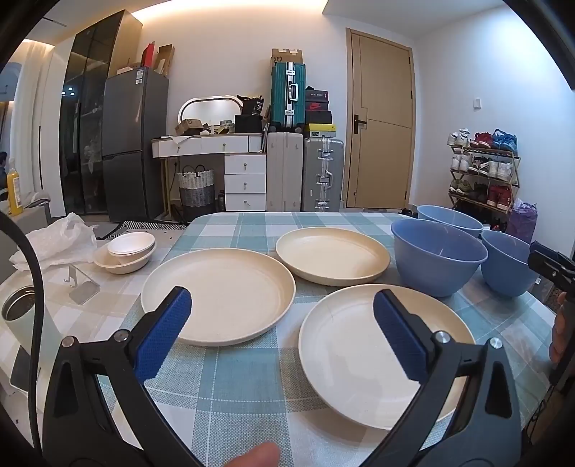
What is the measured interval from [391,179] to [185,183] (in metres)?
2.296

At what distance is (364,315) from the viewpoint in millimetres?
237

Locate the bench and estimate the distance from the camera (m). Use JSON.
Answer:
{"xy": [252, 388], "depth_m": 0.161}

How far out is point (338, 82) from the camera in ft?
6.590

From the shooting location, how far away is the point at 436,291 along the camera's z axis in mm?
236

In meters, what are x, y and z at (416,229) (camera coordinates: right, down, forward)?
(0.240, 0.007, 0.340)

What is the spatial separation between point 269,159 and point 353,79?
144.3 cm

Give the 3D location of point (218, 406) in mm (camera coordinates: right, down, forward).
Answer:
(-54, 156, 137)

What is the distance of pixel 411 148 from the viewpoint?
7.616 feet

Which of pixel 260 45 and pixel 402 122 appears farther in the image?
pixel 402 122

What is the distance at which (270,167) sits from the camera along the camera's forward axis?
1.818 metres

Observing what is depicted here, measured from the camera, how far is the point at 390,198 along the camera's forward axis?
8.179 ft

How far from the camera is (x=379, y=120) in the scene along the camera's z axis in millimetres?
2188

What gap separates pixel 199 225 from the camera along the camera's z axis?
0.549 metres

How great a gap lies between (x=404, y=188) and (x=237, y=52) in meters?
2.530

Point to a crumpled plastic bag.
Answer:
[58, 237]

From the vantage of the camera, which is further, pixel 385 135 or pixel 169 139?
pixel 385 135

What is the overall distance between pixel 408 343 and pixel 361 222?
0.593 meters

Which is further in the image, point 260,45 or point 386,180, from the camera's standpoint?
point 386,180

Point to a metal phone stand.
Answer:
(81, 287)
